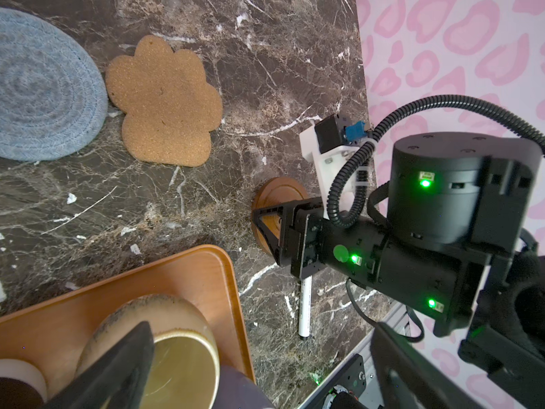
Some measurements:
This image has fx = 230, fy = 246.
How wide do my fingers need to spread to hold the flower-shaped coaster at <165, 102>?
102 millimetres
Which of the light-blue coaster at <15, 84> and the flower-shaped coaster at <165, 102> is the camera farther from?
the flower-shaped coaster
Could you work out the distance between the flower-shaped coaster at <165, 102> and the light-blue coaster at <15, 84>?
111 millimetres
